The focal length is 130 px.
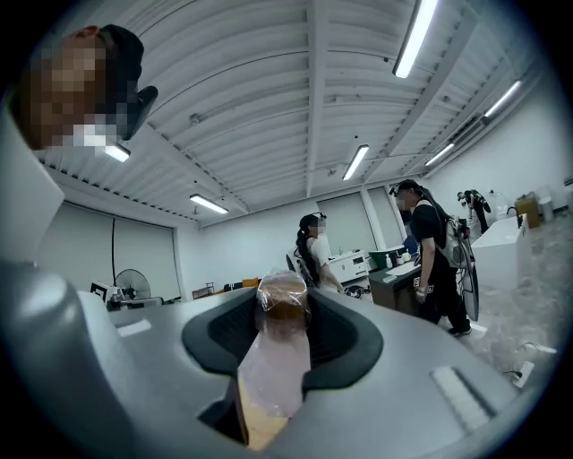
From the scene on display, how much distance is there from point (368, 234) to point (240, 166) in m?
4.131

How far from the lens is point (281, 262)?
4005 mm

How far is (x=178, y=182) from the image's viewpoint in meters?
2.172

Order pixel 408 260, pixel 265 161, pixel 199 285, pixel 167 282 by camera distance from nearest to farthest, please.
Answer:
pixel 408 260 < pixel 265 161 < pixel 167 282 < pixel 199 285

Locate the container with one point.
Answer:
(282, 300)

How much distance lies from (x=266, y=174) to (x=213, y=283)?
3.897 meters

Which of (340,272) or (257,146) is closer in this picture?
(257,146)

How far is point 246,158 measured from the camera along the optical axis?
7.011 feet

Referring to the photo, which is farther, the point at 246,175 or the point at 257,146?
the point at 246,175

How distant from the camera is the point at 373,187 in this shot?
13.491ft

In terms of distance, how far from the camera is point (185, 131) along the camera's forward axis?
4.168 ft

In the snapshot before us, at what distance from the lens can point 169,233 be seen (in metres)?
3.368

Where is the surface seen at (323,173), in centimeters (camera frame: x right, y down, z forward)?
(95.7, -134.3, 321.7)

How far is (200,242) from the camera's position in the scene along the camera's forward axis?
441.4 centimetres

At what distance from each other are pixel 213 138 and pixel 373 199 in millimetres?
4814

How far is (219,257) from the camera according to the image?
4.244 meters

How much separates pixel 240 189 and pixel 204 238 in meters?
2.599

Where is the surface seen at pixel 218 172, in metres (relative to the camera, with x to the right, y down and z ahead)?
(-1.240, -1.011, 2.283)
